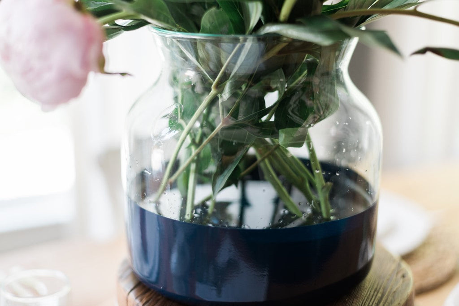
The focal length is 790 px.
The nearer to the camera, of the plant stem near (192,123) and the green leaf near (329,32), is the green leaf.
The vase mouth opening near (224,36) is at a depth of 21.4 in.
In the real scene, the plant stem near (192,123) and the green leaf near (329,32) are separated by 5.6 in, point to point.
